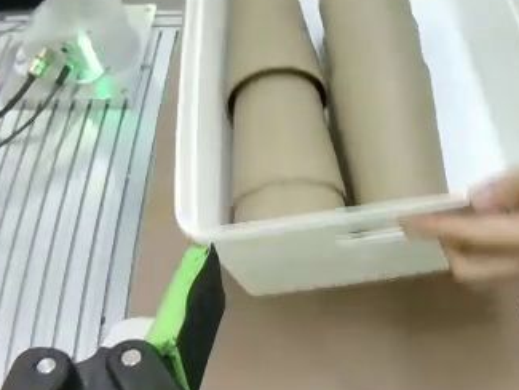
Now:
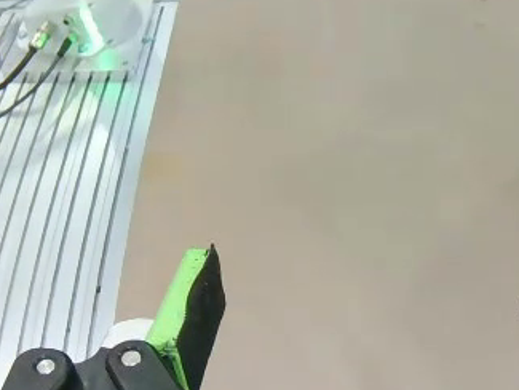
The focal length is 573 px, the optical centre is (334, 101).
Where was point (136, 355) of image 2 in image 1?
on the gripper
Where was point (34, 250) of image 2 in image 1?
[37, 281]
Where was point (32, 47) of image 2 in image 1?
[31, 74]
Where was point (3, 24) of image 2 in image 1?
[1, 48]
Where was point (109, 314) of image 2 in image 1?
hidden
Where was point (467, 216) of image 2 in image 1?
hidden
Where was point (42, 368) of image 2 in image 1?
on the gripper
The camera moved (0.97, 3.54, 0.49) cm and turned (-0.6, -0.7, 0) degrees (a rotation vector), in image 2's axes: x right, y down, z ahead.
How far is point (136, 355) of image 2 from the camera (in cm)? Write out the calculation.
Match in image 1: it moves with the camera, so can't triangulate
Estimated depth ≈ 9.4 cm
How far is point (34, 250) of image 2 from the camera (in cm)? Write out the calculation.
Match in image 1: (37, 281)
Lens distortion: too large to triangulate
Estimated depth ≈ 66.0 cm
